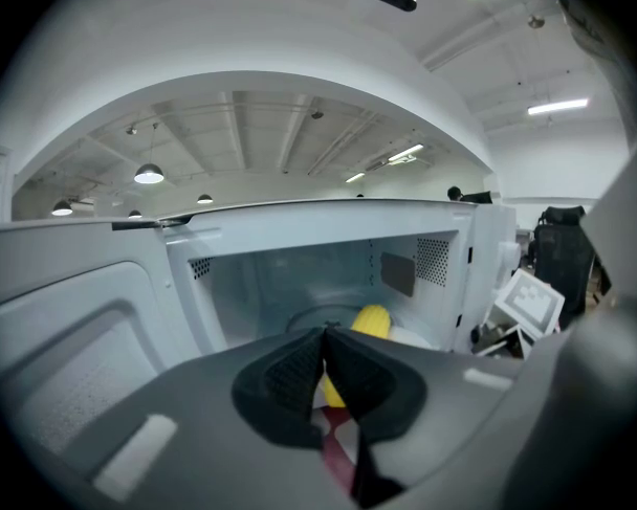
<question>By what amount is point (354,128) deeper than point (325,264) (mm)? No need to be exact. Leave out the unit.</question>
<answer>2276</answer>
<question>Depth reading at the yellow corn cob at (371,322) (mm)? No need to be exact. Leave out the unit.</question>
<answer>199</answer>
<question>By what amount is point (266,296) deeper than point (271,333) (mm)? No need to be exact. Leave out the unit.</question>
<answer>88</answer>
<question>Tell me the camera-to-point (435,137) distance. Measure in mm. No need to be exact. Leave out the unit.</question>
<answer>1550</answer>
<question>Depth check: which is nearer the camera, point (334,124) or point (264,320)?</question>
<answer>point (264,320)</answer>
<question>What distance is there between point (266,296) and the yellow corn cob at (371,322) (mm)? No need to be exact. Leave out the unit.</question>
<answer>258</answer>
